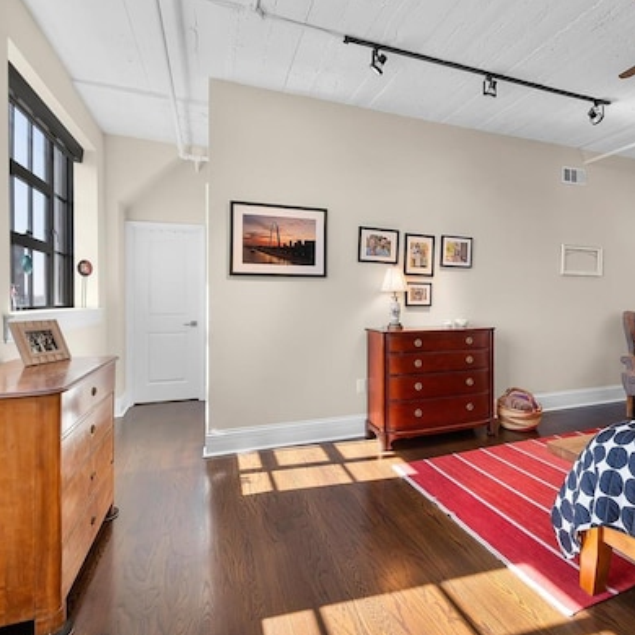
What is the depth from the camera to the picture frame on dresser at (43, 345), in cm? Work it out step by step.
Edge pixels: (9, 322), (70, 357)
True size across the line of sight: about 34.8 cm
Size in the image = sqrt((70 - 9)^2 + (357 - 322)^2) = 70 px
Focal length: about 420 px
Distance from the camera = focal length * true size / size in the image = 420 * 34.8 / 70 = 208.8 cm
